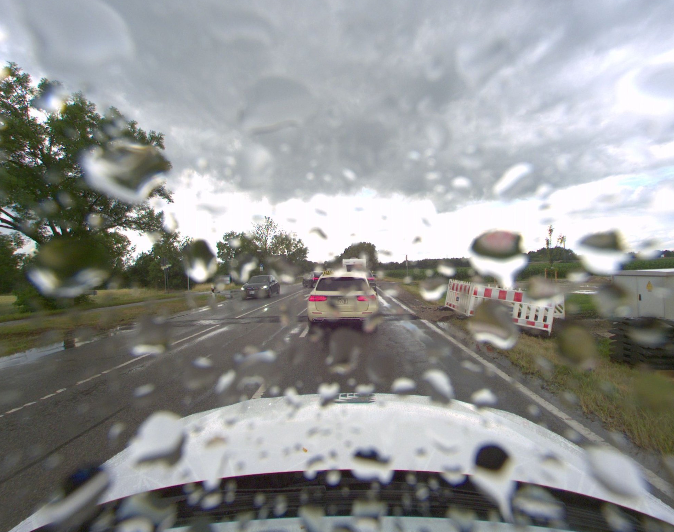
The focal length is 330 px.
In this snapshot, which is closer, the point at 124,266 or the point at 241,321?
the point at 241,321

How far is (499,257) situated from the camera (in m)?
22.0

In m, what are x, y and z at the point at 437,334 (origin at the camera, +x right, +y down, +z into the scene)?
(2.25, 1.53, 7.40)

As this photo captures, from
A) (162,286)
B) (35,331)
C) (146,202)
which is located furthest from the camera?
(162,286)

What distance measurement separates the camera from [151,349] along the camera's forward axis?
7.02m

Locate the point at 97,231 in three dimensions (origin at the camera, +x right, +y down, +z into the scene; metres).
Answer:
(-15.09, -2.14, 21.23)

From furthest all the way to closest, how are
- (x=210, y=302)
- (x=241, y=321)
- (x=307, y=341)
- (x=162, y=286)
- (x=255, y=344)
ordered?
(x=162, y=286) → (x=210, y=302) → (x=241, y=321) → (x=307, y=341) → (x=255, y=344)

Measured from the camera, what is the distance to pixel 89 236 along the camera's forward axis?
1984cm

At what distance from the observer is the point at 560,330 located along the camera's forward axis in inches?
335

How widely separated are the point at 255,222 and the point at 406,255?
3641cm

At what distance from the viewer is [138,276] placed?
67471 millimetres

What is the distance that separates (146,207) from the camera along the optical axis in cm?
2330

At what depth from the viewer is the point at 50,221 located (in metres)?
18.3

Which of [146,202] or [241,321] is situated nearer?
[241,321]

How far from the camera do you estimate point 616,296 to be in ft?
36.3

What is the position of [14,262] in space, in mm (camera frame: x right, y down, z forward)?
(-57274, -520, 60140)

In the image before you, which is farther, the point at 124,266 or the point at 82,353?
the point at 124,266

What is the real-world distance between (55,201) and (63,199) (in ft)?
8.16

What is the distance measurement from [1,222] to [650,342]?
27.0 meters

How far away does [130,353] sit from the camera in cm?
675

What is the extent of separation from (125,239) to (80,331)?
18705mm

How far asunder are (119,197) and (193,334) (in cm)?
1912

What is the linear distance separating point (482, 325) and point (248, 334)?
5732mm
